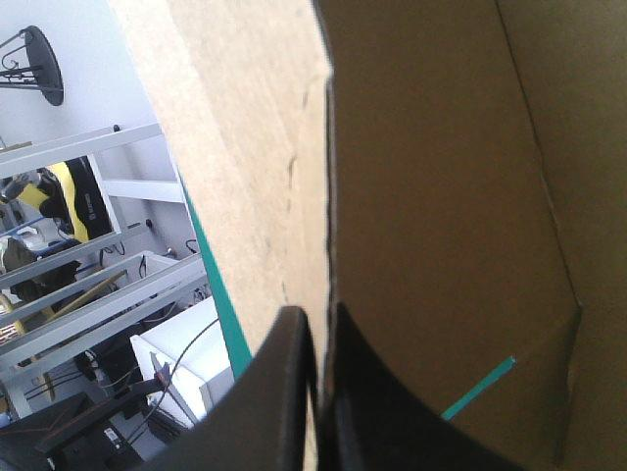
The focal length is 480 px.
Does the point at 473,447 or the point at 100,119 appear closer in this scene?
the point at 473,447

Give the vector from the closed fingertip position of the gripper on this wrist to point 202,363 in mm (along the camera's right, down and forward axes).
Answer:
(-310, 405, 1279)

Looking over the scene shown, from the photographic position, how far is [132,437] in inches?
64.96

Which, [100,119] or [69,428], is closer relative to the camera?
[69,428]

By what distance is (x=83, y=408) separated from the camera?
156.6cm

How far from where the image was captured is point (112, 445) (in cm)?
139.6

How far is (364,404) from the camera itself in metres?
0.074

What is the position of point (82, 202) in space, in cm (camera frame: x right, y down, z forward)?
(-128.9, -5.1, 277.5)

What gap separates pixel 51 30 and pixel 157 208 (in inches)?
41.77

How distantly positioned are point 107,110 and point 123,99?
21.0 cm

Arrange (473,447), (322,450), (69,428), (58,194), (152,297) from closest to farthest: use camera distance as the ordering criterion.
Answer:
(473,447), (322,450), (69,428), (152,297), (58,194)

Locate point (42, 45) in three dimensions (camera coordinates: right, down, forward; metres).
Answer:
(-1.427, -0.887, 2.618)

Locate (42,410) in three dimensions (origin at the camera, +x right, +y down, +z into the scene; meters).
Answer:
(-0.863, 0.644, 1.583)

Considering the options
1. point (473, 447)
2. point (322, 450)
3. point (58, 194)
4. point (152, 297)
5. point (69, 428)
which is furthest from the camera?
point (58, 194)

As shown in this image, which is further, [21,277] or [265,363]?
[21,277]

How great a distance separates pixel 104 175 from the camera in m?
2.660

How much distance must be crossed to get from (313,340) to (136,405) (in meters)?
1.738

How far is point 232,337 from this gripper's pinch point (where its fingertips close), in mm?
418

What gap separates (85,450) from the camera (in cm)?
137.8

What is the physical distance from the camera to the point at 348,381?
8.1 cm

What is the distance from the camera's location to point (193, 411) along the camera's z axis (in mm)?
1436

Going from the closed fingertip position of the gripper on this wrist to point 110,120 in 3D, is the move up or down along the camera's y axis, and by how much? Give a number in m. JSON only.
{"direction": "up", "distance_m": 0.484}

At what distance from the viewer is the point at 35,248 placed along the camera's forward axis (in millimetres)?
3007

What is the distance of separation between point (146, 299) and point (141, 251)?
32.50 inches

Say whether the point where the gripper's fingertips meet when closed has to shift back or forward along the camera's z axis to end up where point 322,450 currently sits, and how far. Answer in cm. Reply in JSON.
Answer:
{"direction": "back", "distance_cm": 3.4}

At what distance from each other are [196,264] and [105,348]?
495mm
